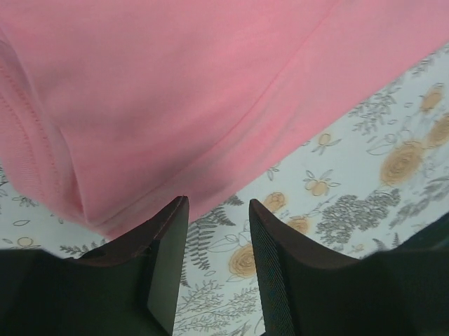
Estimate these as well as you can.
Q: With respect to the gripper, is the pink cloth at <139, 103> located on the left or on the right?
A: Left.
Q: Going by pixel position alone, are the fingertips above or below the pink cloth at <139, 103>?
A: Below.
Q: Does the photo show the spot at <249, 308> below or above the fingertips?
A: Below.
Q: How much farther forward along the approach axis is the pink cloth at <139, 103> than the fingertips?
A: 2.9 cm.
